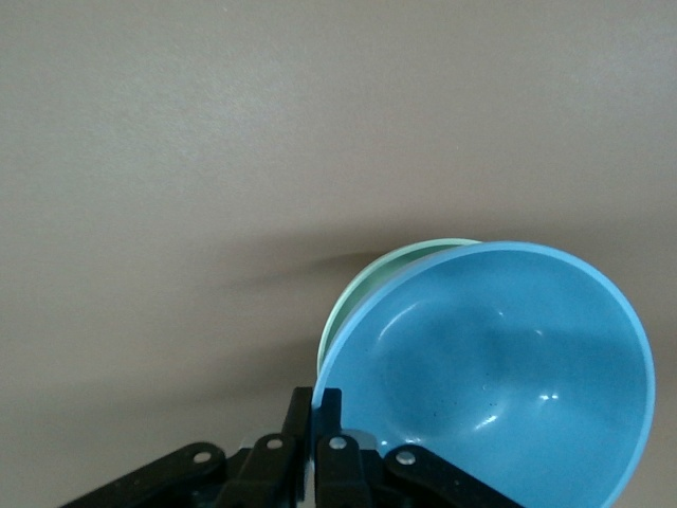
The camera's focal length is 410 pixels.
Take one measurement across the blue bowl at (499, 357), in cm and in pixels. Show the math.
Real size: about 11.0 cm
Edges: (354, 310), (651, 418)
Size in the image = sqrt((651 - 354)^2 + (418 - 310)^2) = 316 px
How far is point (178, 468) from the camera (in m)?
0.10
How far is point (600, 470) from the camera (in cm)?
15.1
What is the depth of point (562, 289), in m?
0.15
